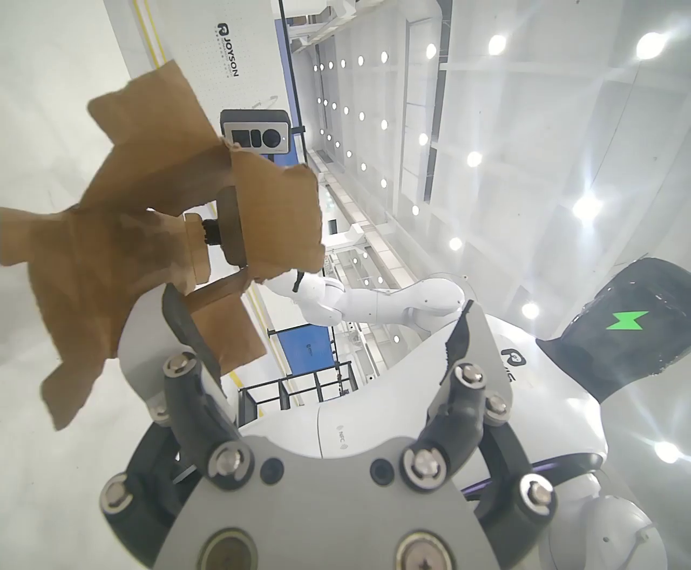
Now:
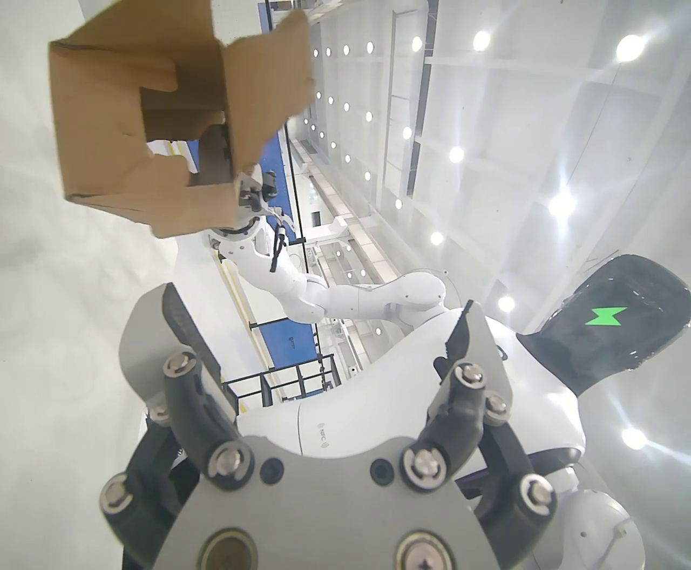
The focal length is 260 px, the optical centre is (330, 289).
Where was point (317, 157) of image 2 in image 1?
[333, 167]
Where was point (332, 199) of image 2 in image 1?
[349, 207]
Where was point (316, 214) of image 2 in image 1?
[333, 222]
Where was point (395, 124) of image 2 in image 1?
[411, 131]
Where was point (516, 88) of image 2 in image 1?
[534, 90]
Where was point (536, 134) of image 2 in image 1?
[557, 136]
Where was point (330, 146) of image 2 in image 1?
[345, 155]
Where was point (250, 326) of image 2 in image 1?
[268, 333]
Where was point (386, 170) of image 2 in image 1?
[402, 177]
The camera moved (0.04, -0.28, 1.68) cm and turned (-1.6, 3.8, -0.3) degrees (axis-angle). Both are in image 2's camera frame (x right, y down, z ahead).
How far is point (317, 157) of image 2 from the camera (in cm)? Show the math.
Match in image 1: (333, 167)
Lens distortion: small
Corrected for the turn = (333, 167) rotated by (1.6, -3.8, 0.3) degrees = (316, 158)
Shift in x = 316 - 317 = -1 px, too small to triangulate
Estimated depth ~ 740.8 cm
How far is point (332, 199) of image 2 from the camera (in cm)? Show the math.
Match in image 1: (349, 207)
Lens distortion: small
Corrected for the turn = (349, 207) rotated by (1.6, -3.8, 0.3) degrees = (332, 199)
Shift in x = 332 - 332 = 0 px, too small to triangulate
Estimated depth ~ 711.6 cm
